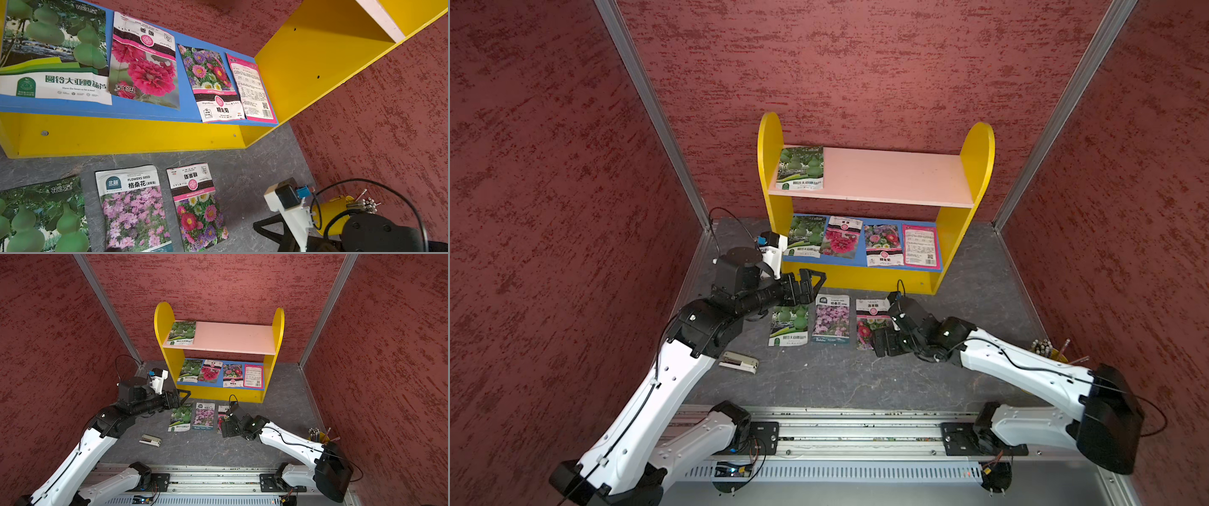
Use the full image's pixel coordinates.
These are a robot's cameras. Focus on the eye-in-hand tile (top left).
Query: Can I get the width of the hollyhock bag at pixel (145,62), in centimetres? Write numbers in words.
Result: Eleven centimetres.
